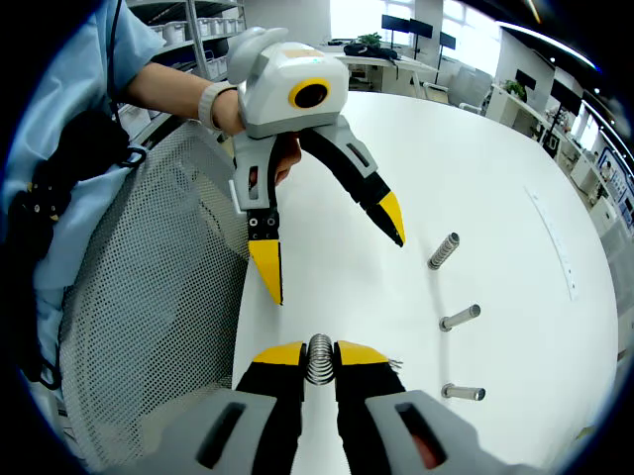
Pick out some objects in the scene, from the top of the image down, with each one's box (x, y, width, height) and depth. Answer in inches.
1. metal peg: [439, 304, 41, 28]; 7.2 in
2. metal peg: [441, 383, 45, 18]; 5.6 in

